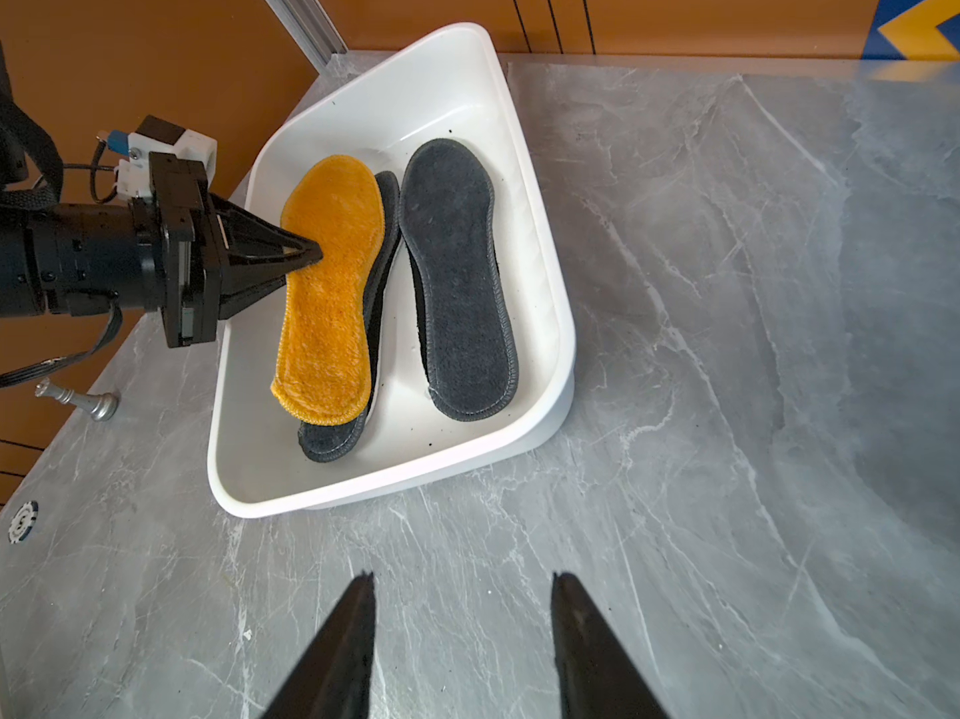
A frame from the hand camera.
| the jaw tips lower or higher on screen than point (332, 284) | lower |
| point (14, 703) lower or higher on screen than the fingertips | lower |
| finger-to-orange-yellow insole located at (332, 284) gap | 26 centimeters |
